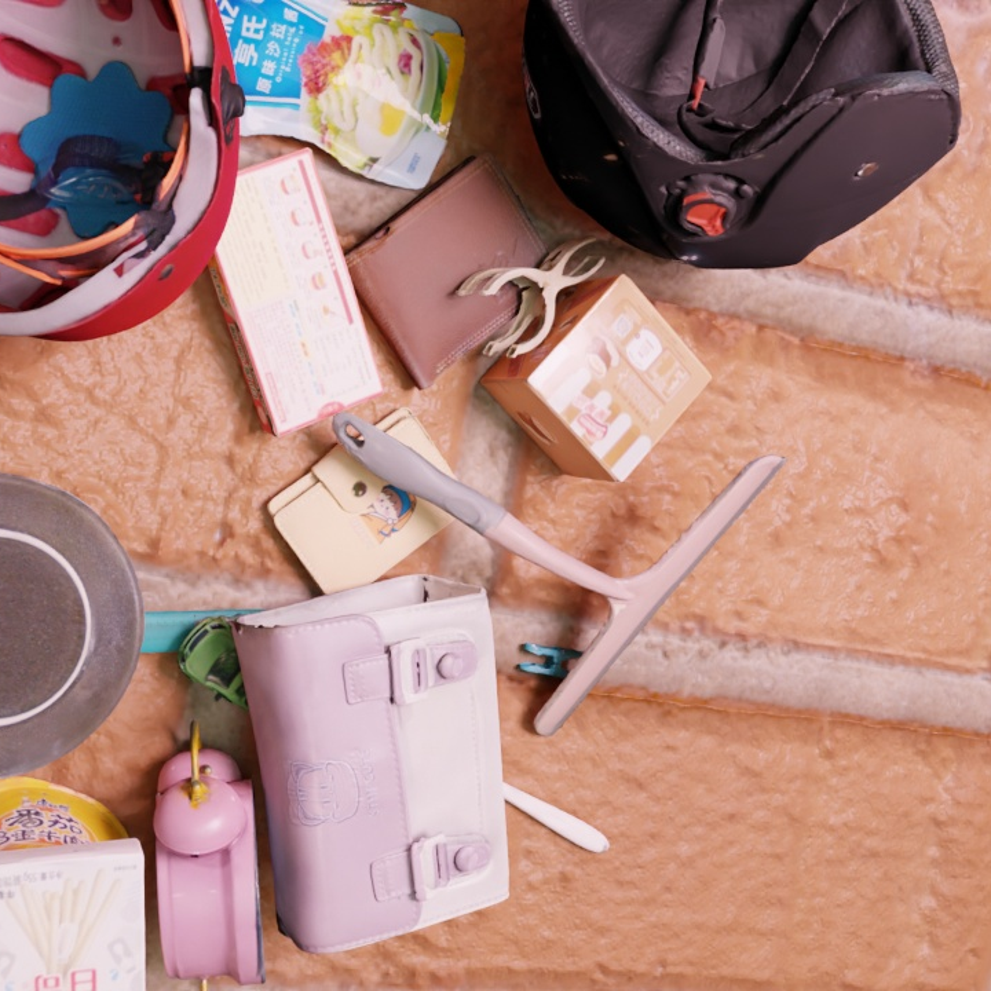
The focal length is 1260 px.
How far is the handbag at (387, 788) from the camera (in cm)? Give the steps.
Endpoints: (356, 587), (408, 931)
Real span ≈ 20.7 cm
Span in pixels = sqrt((408 - 356)^2 + (931 - 587)^2) = 348 px
Distance from the camera = focal length * real span / span in pixels = 1260 * 20.7 / 348 = 74.9 cm
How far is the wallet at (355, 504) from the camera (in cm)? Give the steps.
Endpoints: (297, 559), (440, 452)
Real span ≈ 11.3 cm
Span in pixels = sqrt((440 - 297)^2 + (559 - 452)^2) = 179 px
Distance from the camera = focal length * real span / span in pixels = 1260 * 11.3 / 179 = 79.5 cm
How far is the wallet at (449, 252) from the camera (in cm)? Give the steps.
Endpoints: (378, 329), (526, 212)
Real span ≈ 11.9 cm
Span in pixels = sqrt((526 - 378)^2 + (329 - 212)^2) = 189 px
Distance from the camera = focal length * real span / span in pixels = 1260 * 11.9 / 189 = 79.3 cm
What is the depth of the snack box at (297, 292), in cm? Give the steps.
Endpoints: (246, 168), (324, 419)
Real span ≈ 15.8 cm
Span in pixels = sqrt((324 - 246)^2 + (419 - 168)^2) = 263 px
Distance from the camera = focal length * real span / span in pixels = 1260 * 15.8 / 263 = 75.7 cm
